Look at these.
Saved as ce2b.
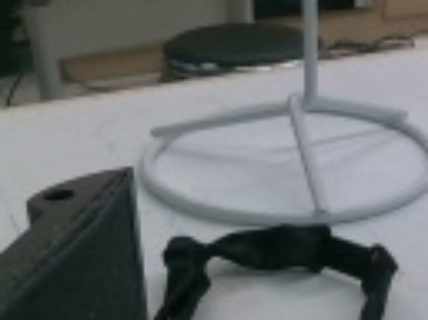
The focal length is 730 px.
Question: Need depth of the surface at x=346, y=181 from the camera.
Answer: 12.4 inches

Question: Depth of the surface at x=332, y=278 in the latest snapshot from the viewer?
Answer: 9.6 inches

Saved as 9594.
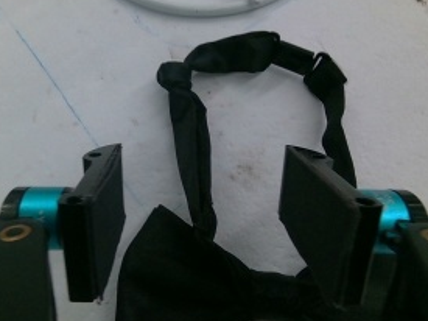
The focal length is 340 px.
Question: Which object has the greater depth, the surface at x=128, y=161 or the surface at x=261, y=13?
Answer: the surface at x=261, y=13

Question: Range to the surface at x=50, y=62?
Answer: 6.3 inches

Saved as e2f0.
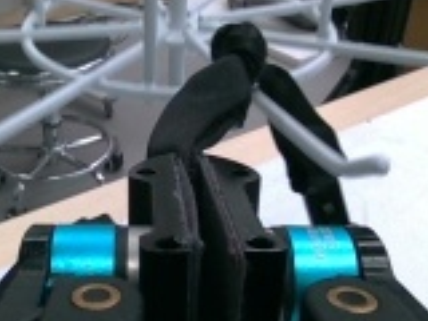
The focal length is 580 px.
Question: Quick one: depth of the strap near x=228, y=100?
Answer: 5.8 inches

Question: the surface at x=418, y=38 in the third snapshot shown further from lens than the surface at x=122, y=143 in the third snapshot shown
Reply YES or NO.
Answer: YES

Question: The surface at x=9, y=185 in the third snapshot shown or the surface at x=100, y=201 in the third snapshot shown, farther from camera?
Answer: the surface at x=9, y=185 in the third snapshot shown

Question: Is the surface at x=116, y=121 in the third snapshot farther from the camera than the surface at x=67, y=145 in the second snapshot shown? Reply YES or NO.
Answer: YES

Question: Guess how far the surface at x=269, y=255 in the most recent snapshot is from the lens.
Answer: 3.3 inches

